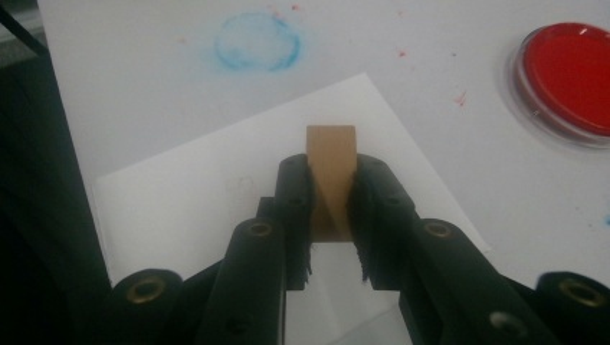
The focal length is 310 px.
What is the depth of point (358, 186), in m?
0.095
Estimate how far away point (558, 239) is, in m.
0.150
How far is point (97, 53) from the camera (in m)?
0.170
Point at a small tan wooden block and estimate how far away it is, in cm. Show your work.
Location: (331, 140)
Endpoints: (331, 127), (331, 240)
Size in pixels = 240 - 127 = 113 px
Real size ≈ 3.7 cm
Distance = focal length × real size / size in pixels = 310 × 3.7 / 113 = 10.2 cm
